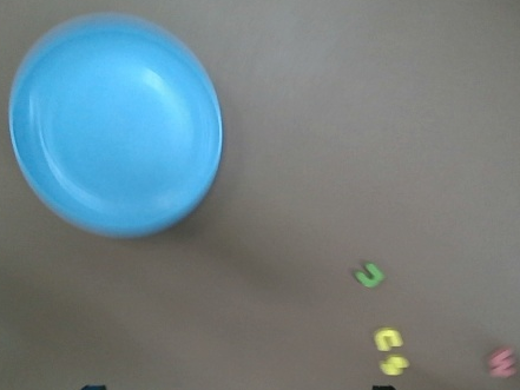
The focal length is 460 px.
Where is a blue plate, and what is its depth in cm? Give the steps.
Location: (117, 132)
Edges: (116, 14), (116, 236)
Span in pixels = 236 − 14 = 222 px
Actual span ≈ 21.3 cm
Distance = focal length × actual span ÷ span in pixels = 460 × 21.3 ÷ 222 = 44.1 cm
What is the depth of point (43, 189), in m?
0.448
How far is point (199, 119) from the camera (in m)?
0.448
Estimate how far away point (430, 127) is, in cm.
47.5
